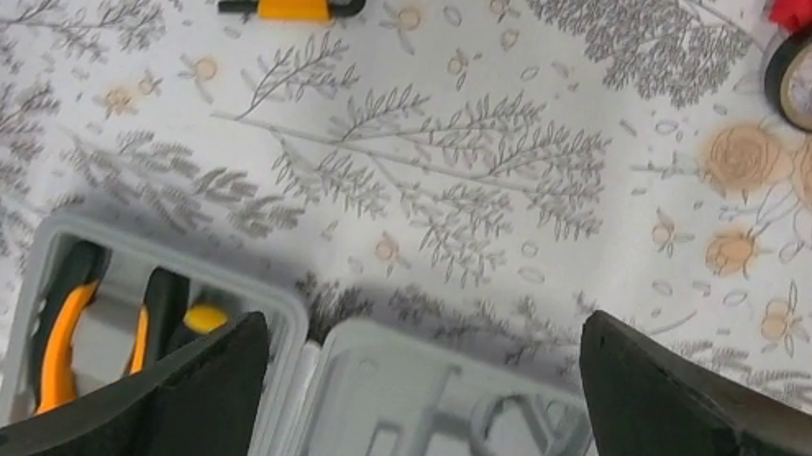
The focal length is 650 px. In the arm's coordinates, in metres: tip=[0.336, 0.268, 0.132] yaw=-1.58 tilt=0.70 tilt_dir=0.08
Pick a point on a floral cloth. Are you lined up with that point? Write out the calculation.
Floral cloth: at (537, 138)
Spot straight below the gripper: (448, 233)
Offset right in the picture ≈ 0.037 m
Offset up in the picture ≈ 0.039 m
Picture right, in the arm's axes = (cos(yaw), sin(yaw)) = (cos(-1.58), sin(-1.58)) = (-0.009, -1.000)
Picture up, in the arm's axes = (-sin(yaw), cos(yaw)) = (1.000, -0.009)
Move = offset right × picture right + offset up × picture up = 0.037 × (-0.009, -1.000) + 0.039 × (1.000, -0.009) = (0.039, -0.037) m
Goal = tip + move = (0.336, 0.268) + (0.039, -0.037) = (0.375, 0.231) m
Length of the move = √(0.039² + (-0.037)²) = 0.054 m
Lined up (within 0.02 m)? 0.054 ≥ 0.02, so no
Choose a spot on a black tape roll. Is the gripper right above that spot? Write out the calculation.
Black tape roll: at (809, 40)
Spot straight below the gripper: (448, 233)
Offset right in the picture ≈ 0.131 m
Offset up in the picture ≈ 0.075 m
Picture right, in the arm's axes = (cos(yaw), sin(yaw)) = (cos(-1.58), sin(-1.58)) = (-0.009, -1.000)
Picture up, in the arm's axes = (-sin(yaw), cos(yaw)) = (1.000, -0.009)
Move = offset right × picture right + offset up × picture up = 0.131 × (-0.009, -1.000) + 0.075 × (1.000, -0.009) = (0.074, -0.132) m
Goal = tip + move = (0.336, 0.268) + (0.074, -0.132) = (0.410, 0.136) m
Length of the move = √(0.074² + (-0.132)²) = 0.151 m
Lined up (within 0.02 m)? 0.151 ≥ 0.02, so no
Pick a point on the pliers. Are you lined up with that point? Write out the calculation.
Pliers: at (81, 269)
Spot straight below the gripper: (448, 233)
Offset right in the picture ≈ -0.153 m
Offset up in the picture ≈ -0.013 m
Picture right, in the arm's axes = (cos(yaw), sin(yaw)) = (cos(-1.58), sin(-1.58)) = (-0.009, -1.000)
Picture up, in the arm's axes = (-sin(yaw), cos(yaw)) = (1.000, -0.009)
Move = offset right × picture right + offset up × picture up = -0.153 × (-0.009, -1.000) + (-0.013) × (1.000, -0.009) = (-0.012, 0.153) m
Goal = tip + move = (0.336, 0.268) + (-0.012, 0.153) = (0.324, 0.421) m
Length of the move = √((-0.012)² + 0.153²) = 0.153 m
Lined up (within 0.02 m)? 0.153 ≥ 0.02, so no
